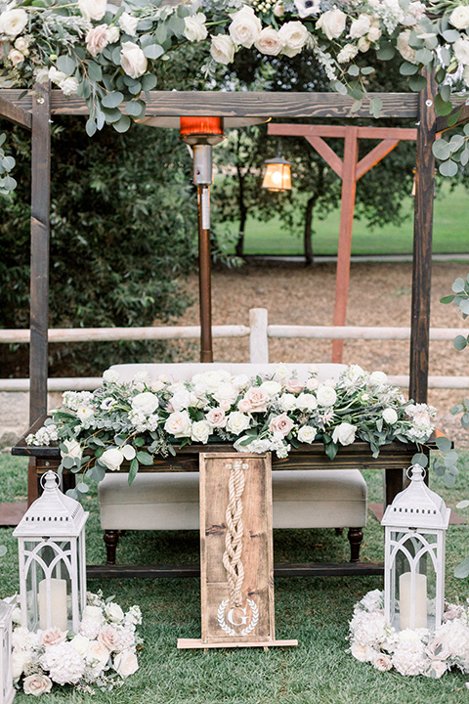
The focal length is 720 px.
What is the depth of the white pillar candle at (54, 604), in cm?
250.4
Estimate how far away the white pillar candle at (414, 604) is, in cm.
254.7
